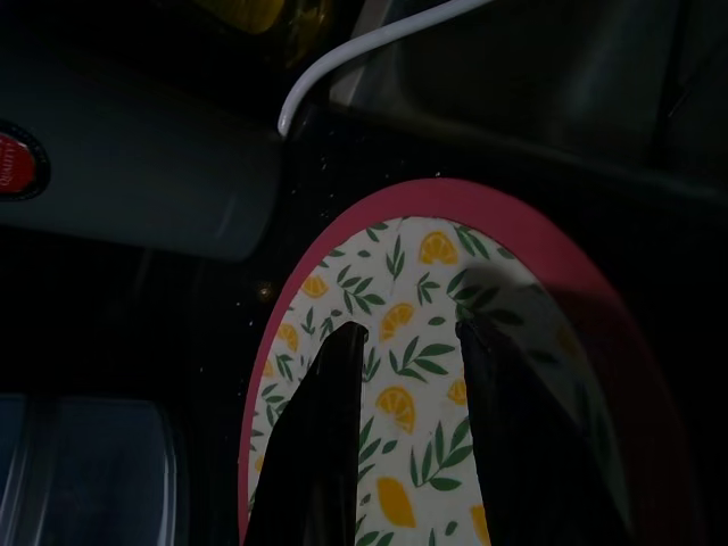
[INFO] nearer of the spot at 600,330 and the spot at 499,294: the spot at 600,330
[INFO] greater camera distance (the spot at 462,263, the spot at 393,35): the spot at 393,35
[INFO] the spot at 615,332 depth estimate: 10.7 centimetres
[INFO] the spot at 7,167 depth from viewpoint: 23.3 centimetres
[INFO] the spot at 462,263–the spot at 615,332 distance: 6.1 centimetres
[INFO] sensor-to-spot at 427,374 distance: 17.2 centimetres
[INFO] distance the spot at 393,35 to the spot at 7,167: 23.3 centimetres
